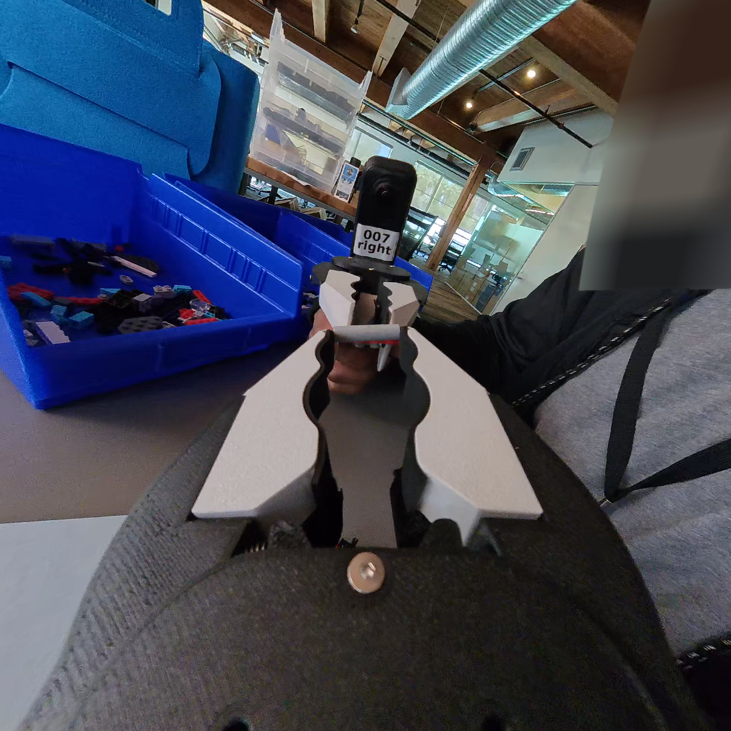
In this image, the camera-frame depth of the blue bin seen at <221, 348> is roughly 255 mm.
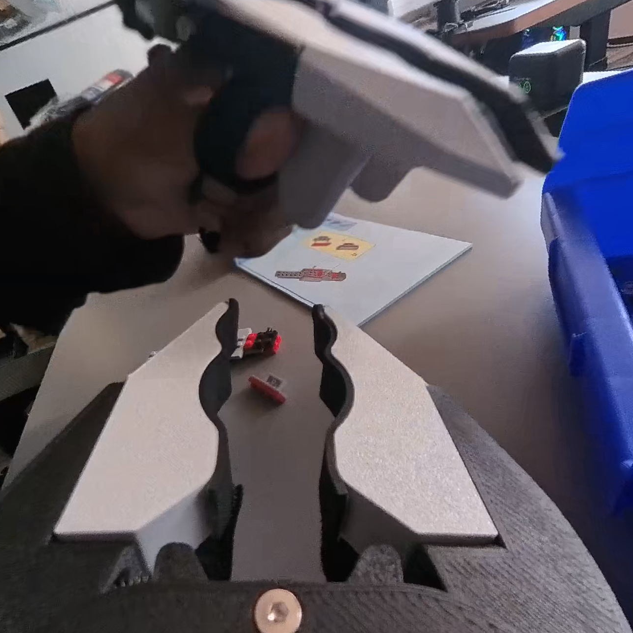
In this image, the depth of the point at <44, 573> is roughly 51 mm.
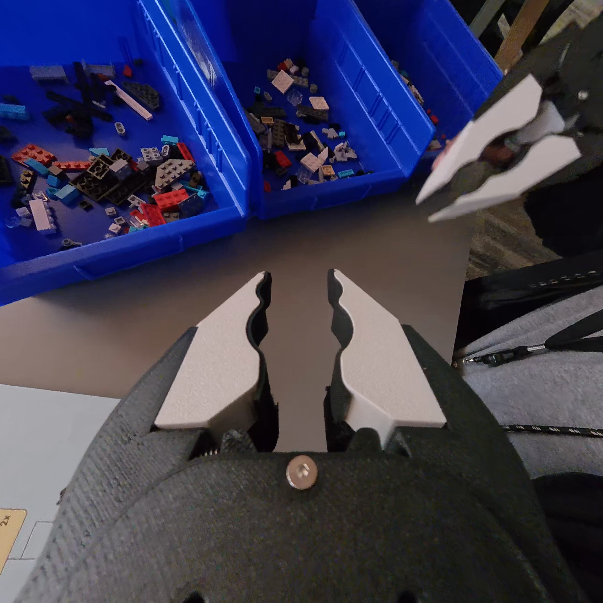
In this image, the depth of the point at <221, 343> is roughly 86 mm.
